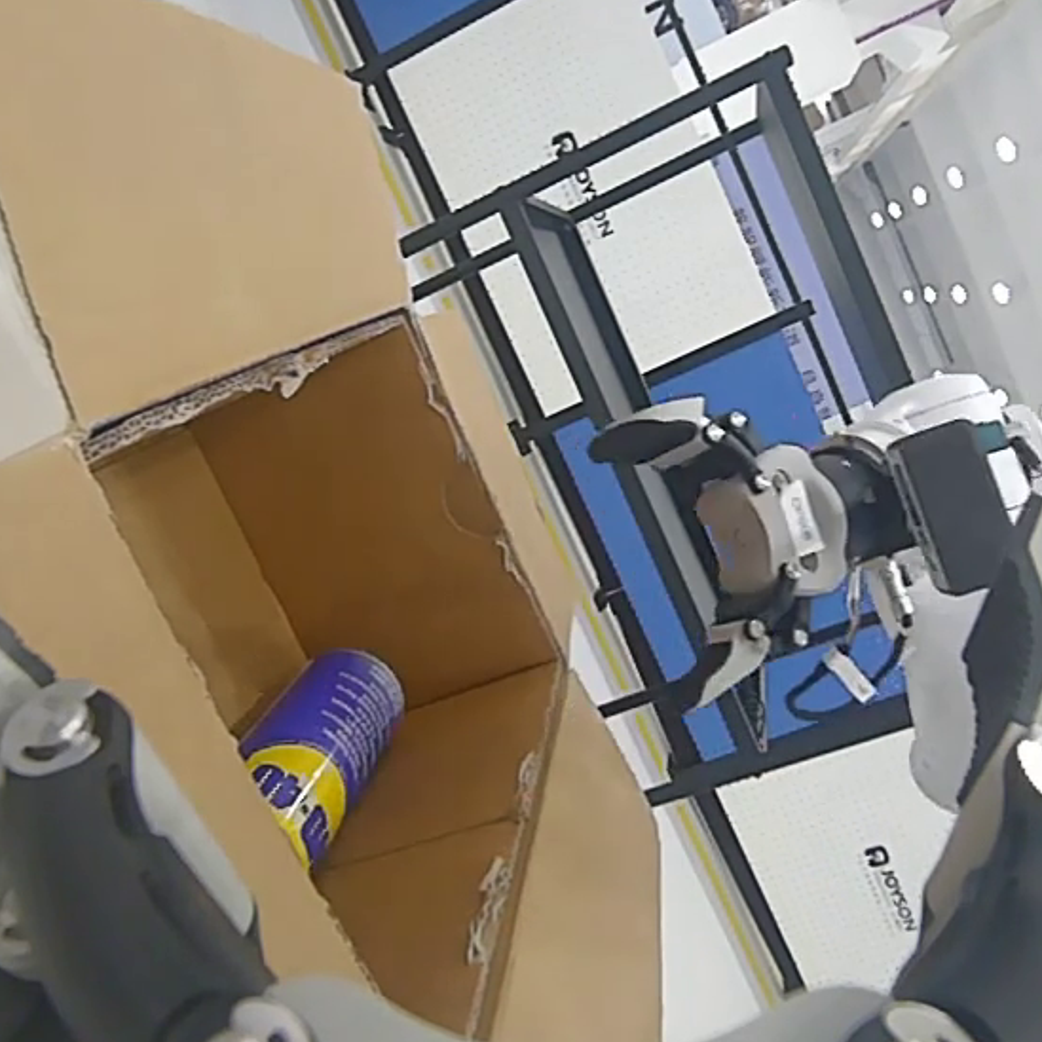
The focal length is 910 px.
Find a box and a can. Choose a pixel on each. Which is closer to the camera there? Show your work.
Box: at (181, 204), depth ~ 27.2 cm
Can: at (323, 750), depth ~ 43.1 cm
Compare the depths: 27.2 < 43.1
Answer: box
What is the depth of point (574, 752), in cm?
48.6
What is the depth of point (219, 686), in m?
0.47
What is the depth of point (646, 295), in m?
3.21
